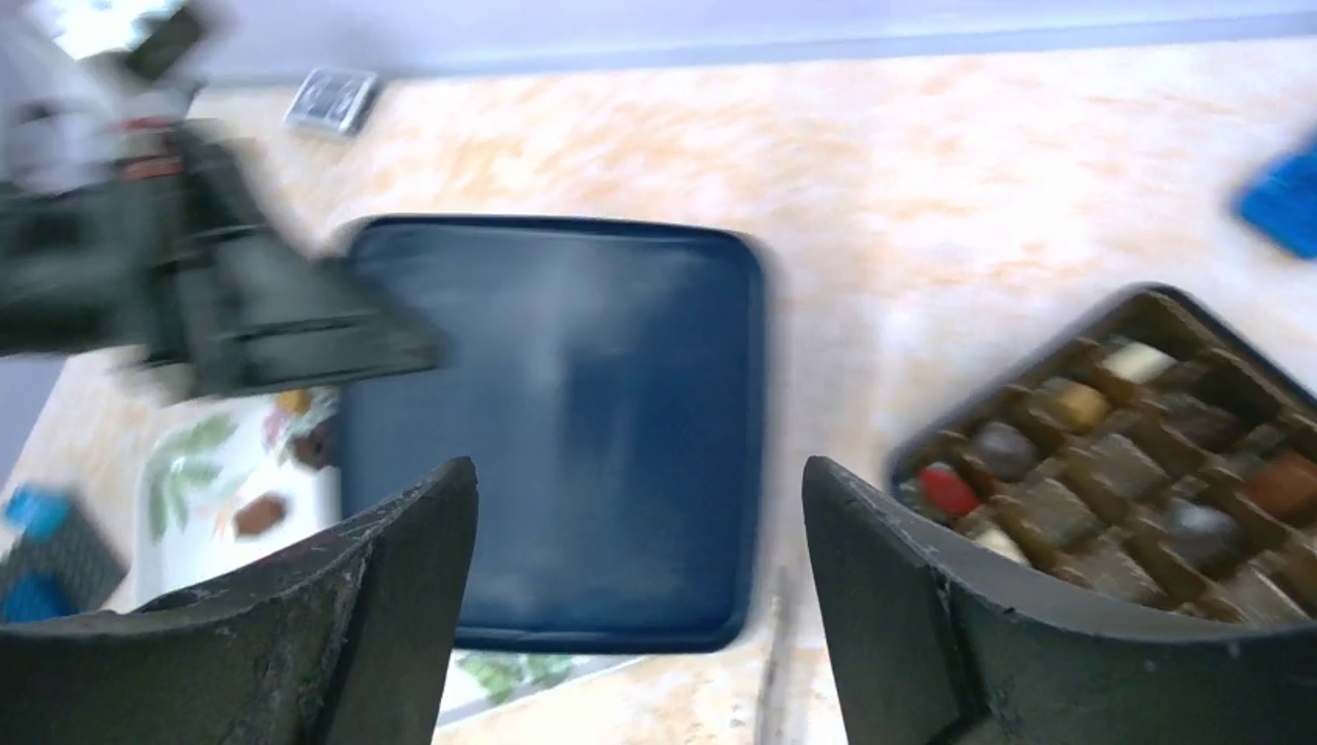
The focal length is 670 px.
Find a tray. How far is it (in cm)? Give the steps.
Pixel: (597, 395)
Opposite edges: (545, 651), (557, 218)
Apparent span = sqrt((557 - 545)^2 + (651 - 218)^2) = 433 px
Real span ≈ 18.2 cm
Distance = focal length * real span / apparent span = 670 * 18.2 / 433 = 28.2 cm
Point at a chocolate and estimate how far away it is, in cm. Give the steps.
Pixel: (1004, 449)
Opposite edges: (981, 428), (1026, 473)
Apparent span = sqrt((1026 - 981)^2 + (473 - 428)^2) = 64 px
Real span ≈ 3.3 cm
Distance = focal length * real span / apparent span = 670 * 3.3 / 64 = 34.5 cm
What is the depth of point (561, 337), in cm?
28.4
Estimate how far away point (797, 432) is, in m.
0.44
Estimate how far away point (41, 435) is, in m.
0.66
